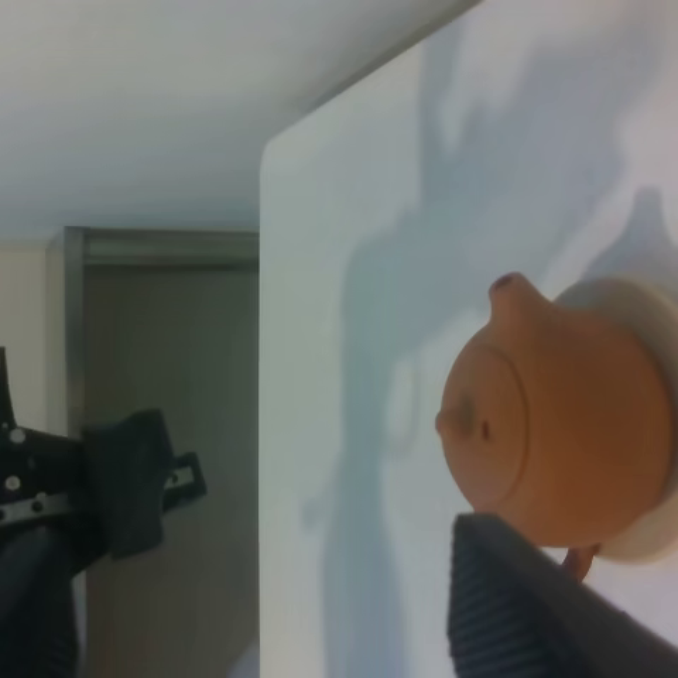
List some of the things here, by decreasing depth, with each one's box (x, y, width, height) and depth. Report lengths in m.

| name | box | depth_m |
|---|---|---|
| beige round coaster | [555, 278, 123, 284] | 0.318 |
| brown clay teapot | [436, 274, 236, 304] | 0.286 |

